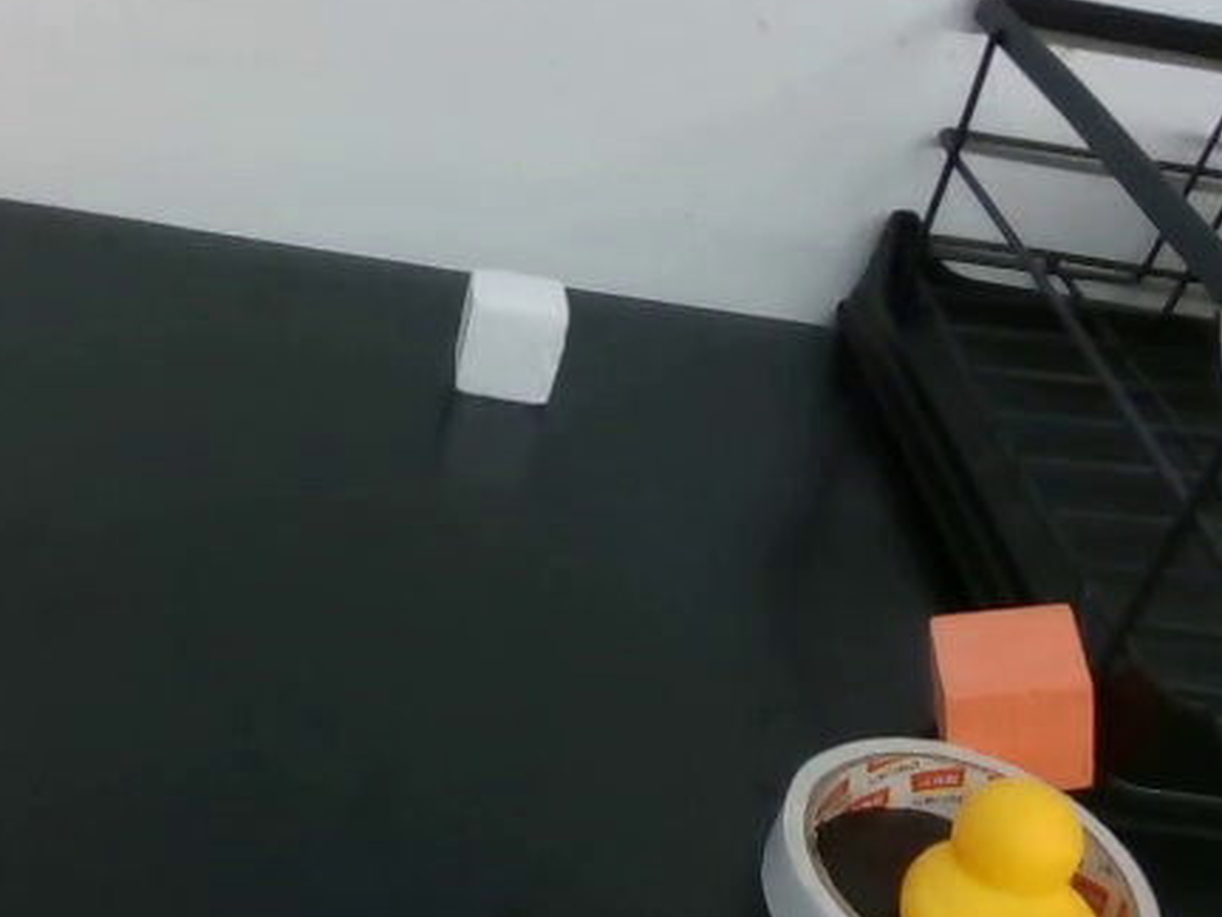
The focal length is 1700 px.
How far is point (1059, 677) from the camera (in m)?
0.487
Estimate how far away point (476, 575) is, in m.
0.538
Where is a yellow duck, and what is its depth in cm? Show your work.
Position in the image: (1014, 881)
Edges: (900, 913), (1069, 882)
Size in the image = sqrt((1069 - 900)**2 + (913 - 882)**2) = 172 px
True size ~ 4.2 cm
Depth = focal length * true size / size in the image = 1700 * 4.2 / 172 = 41.5 cm
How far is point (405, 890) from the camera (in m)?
0.424
